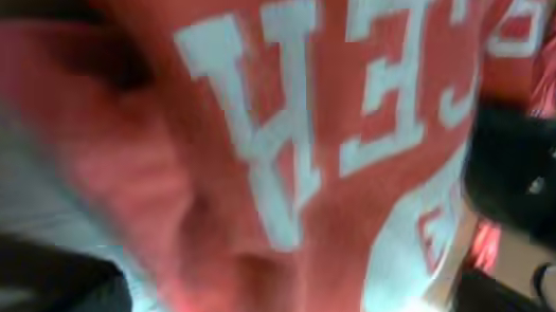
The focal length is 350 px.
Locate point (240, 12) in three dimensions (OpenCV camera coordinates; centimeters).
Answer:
(-0.7, -2.6, 6.4)

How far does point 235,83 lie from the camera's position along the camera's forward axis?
6.8 cm

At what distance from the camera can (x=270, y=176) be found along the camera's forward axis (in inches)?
3.14

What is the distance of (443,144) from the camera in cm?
11.8

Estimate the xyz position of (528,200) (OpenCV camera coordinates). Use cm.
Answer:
(13.0, 2.3, 17.0)

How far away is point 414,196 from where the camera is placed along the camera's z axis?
4.68 inches

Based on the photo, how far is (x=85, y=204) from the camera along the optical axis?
8.4 centimetres

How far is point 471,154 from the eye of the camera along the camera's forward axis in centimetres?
18.3

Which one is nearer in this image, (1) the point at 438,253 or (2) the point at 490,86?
(1) the point at 438,253

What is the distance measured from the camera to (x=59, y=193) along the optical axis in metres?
0.079

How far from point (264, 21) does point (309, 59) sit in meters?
0.015

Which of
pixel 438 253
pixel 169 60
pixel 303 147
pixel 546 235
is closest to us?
pixel 169 60

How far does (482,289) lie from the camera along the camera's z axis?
78 mm

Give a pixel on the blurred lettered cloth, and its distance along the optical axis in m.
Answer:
(303, 156), 0.087 m

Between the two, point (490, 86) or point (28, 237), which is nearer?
point (28, 237)

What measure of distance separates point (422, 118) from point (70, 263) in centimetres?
10.7

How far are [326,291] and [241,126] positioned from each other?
0.204 ft
